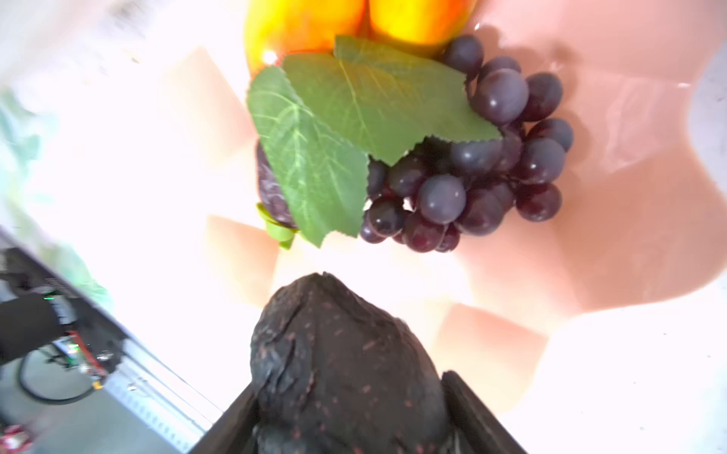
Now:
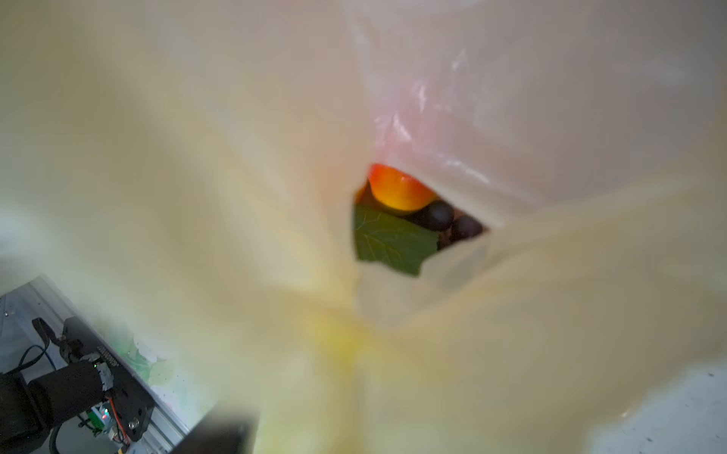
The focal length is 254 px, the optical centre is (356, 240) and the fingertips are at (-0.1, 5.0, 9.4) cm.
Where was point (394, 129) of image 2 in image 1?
out of view
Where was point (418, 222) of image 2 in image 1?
[441, 60]
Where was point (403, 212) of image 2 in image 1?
[420, 47]
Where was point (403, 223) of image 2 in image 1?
[419, 59]
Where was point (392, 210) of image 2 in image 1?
[403, 44]
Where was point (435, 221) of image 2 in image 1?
[461, 61]
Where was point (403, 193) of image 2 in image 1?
[423, 6]
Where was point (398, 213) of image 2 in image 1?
[411, 48]
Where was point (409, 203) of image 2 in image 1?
[429, 25]
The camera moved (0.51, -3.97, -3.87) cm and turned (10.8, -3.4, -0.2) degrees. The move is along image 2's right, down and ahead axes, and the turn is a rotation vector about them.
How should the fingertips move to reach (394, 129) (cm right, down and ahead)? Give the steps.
Match in image 1: out of view, so can't triangulate
Estimated depth ≈ 13.4 cm
Right of the camera ≈ 2.0 cm
Down from the camera ≈ -5.4 cm
Offset = (right, down, depth) - fingertips = (2.0, -5.4, 13.4) - (-0.1, 5.0, 9.4) = (2.1, -10.4, 4.0) cm
Is that point where the fingertips would close? no
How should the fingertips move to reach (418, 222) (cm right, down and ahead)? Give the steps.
Match in image 1: (441, 60)
Lens distortion: small
Corrected for the turn = (441, 60) rotated by (-10.8, 3.4, 0.2) degrees = (449, 122)
Shift in y = 122 - 222 = -100 px
Pixels from centre = 122 - 240 = -118 px
Depth = (focal length * move down - pixels from centre * move ahead) / shift = (254 * (-3.97) - (-118) * (-3.87)) / (-100) = (-1008.38 - 456.66) / (-100) = -1465.04 / (-100) = 14.7 cm
Right of the camera = (x - centre x) * depth / focal length = (418 - 356) * 14.7 / 254 = 3.6 cm
Down from the camera = (y - centre y) * depth / focal length = (222 - 240) * 14.7 / 254 = -1.0 cm
Offset = (right, down, depth) - fingertips = (3.6, -1.0, 14.7) - (-0.1, 5.0, 9.4) = (3.7, -6.0, 5.3) cm
Is that point where the fingertips would close? no
